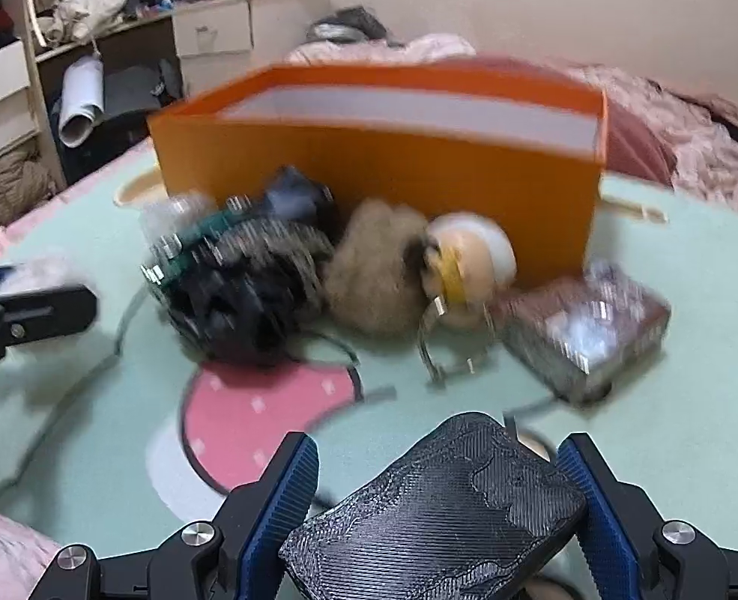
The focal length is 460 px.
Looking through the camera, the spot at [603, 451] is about 5 inches away.
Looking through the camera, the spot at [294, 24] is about 54 inches away.
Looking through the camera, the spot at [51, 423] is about 6 inches away.
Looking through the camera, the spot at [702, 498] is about 4 inches away.
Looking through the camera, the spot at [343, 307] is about 7 inches away.
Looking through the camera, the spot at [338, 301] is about 7 inches away.
